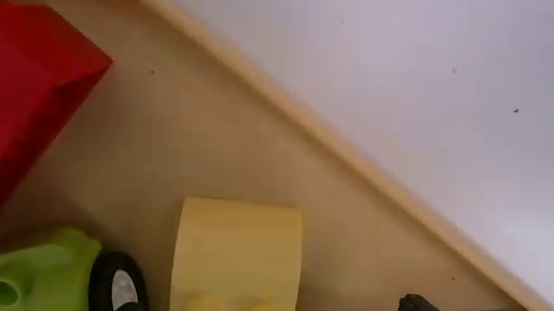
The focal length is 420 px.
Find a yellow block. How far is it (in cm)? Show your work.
Pixel: (237, 269)
Opposite edges: (170, 289), (296, 303)
Span in pixels = √((296 − 170)² + (303 − 289)²) = 127 px
True span ≈ 3.2 cm
Distance = focal length × true span / span in pixels = 420 × 3.2 / 127 = 10.6 cm
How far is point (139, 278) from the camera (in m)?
0.12
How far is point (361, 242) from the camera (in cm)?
12.3
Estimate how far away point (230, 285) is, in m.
0.11
